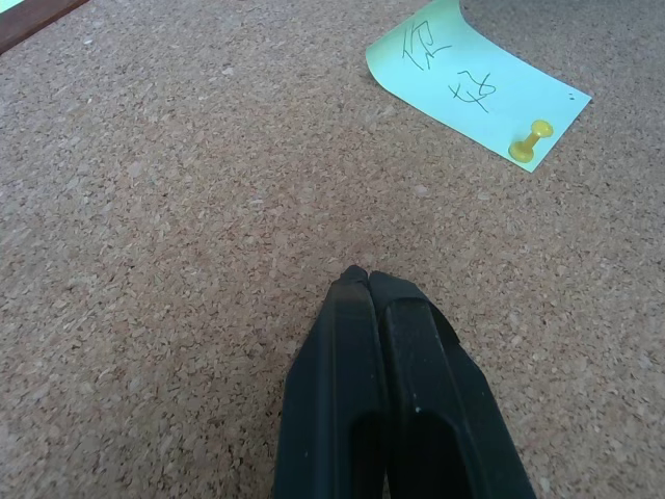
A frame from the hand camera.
[request] What's the camera depth reading for pixel (526,419)?
a) 11.5 inches b) 3.6 inches c) 6.5 inches d) 2.0 inches
[reply] b)
[request] Based on this photo, what's the distance between the yellow pushpin at (531,139) and pixel (421,208)?
a) 1.0 inches b) 3.0 inches c) 0.6 inches d) 1.7 inches
[reply] d)
[request] Pixel (297,212) farther than pixel (254,398) by?
a) 2.2 inches b) 1.0 inches
[reply] b)
[request] Give me the depth of the yellow pushpin at (531,139).
a) 5.1 inches b) 2.9 inches
[reply] a)
[request] Between pixel (209,280) and pixel (61,150), which is at greater depth?
a) pixel (209,280) b) pixel (61,150)
[reply] b)
[request] Guess how far pixel (189,340) is from the lens.
a) 3.9 inches b) 8.4 inches
[reply] a)
